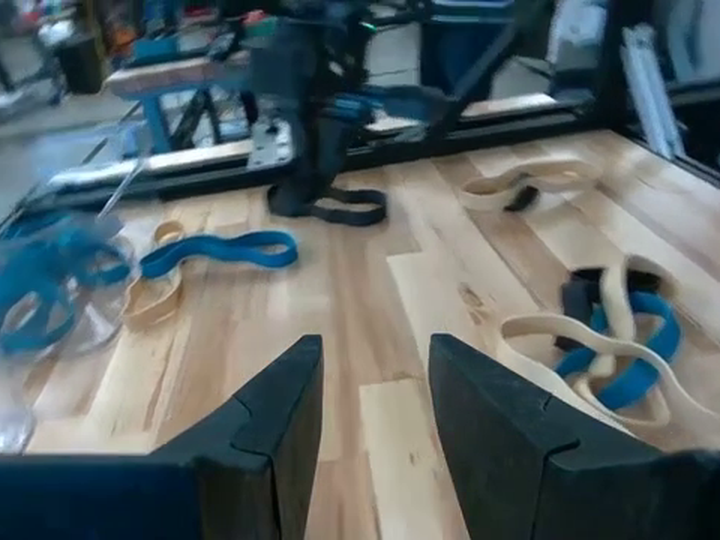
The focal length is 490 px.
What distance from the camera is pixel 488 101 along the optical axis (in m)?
0.716

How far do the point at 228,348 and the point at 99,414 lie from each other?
0.093m

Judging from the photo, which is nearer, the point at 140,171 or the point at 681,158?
the point at 681,158

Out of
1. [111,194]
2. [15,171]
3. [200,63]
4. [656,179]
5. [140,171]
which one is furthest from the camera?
[15,171]

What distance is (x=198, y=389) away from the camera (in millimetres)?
316

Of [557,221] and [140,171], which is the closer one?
[557,221]

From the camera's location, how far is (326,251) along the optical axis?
0.443 meters

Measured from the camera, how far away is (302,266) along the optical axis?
428 mm

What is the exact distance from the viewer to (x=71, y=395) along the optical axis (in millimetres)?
323

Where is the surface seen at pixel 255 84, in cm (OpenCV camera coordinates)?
(-7.9, -14.0, 36.3)

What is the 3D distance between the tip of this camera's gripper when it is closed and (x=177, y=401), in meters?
0.243

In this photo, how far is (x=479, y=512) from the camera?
0.081 metres

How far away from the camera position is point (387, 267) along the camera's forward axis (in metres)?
0.412

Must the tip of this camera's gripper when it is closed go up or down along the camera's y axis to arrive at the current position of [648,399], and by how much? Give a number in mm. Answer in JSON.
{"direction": "down", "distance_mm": 50}

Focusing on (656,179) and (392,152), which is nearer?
(656,179)

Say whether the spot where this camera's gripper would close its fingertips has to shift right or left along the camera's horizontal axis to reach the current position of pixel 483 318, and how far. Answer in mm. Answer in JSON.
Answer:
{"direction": "right", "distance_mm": 82}

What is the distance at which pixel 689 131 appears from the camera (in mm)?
614

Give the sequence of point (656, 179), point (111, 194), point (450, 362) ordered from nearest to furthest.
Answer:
point (450, 362), point (656, 179), point (111, 194)

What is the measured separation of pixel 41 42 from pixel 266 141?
5337 millimetres

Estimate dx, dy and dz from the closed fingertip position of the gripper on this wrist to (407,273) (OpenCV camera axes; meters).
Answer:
(0.033, -0.017, 0.292)

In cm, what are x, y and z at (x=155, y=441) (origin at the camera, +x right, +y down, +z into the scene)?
(-12.3, 10.3, 28.4)

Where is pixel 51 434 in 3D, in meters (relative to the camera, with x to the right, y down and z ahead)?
(-0.196, 0.104, 0.296)

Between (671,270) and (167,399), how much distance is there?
370 mm

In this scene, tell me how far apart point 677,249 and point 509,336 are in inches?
7.18

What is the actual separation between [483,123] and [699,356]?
16.15 inches

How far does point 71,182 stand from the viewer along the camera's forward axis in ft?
2.037

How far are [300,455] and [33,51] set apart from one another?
5.924 m
